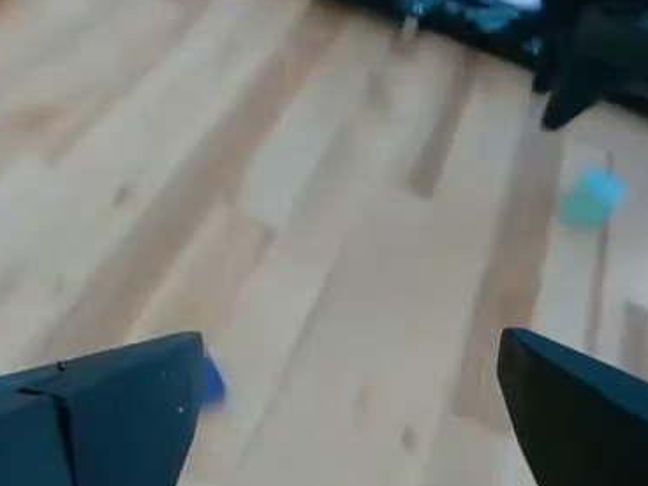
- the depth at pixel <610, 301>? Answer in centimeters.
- Roughly 40.4 centimeters.
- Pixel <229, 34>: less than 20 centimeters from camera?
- No
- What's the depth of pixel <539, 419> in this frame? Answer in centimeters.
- Roughly 9.2 centimeters.
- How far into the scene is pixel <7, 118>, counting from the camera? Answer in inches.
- Roughly 15.4 inches from the viewpoint.
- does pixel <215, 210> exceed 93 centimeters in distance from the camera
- No
